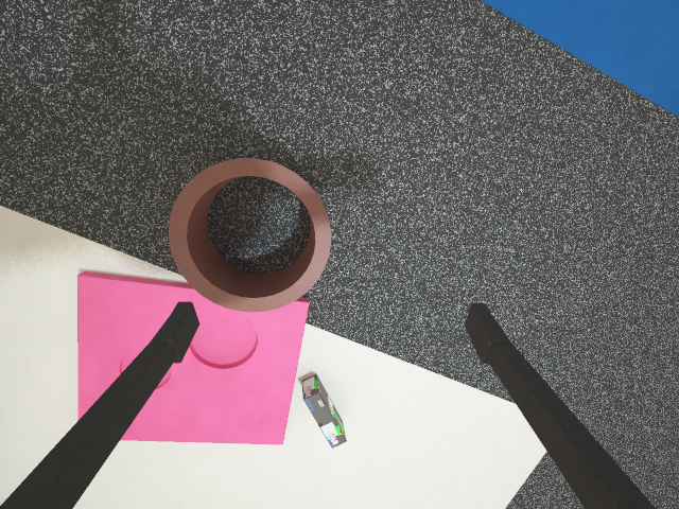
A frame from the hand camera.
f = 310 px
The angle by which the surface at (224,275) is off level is 90 deg.
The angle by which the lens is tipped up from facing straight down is 18 deg.
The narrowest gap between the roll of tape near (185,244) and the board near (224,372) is 0.5 cm.
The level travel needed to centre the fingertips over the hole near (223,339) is 10.3 cm.
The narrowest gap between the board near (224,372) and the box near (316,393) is 0.7 cm.
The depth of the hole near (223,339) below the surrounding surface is 0.6 cm.
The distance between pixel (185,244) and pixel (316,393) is 15.5 cm.
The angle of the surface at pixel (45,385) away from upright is 90 deg.
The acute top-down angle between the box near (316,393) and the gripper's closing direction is 66 deg.
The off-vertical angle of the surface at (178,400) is 90 deg.
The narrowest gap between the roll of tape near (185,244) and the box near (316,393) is 9.0 cm.
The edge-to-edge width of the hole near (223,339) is 5.3 cm.
